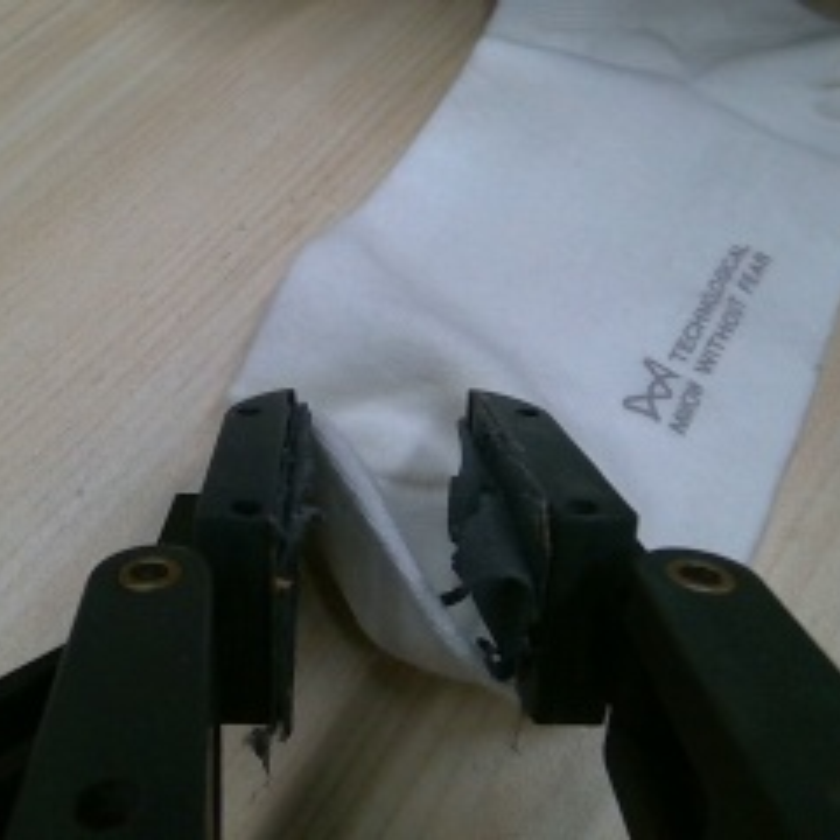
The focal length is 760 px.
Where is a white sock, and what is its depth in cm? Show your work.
Position in the image: (593, 257)
Edge pixels: (369, 199), (802, 405)
Apparent size = √((802 − 369)² + (405 − 199)²) = 480 px
True size ≈ 8.2 cm
Depth = focal length × true size ÷ apparent size = 760 × 8.2 ÷ 480 = 13.0 cm
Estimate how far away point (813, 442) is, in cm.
12.3
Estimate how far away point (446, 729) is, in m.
0.101
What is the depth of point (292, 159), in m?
0.146
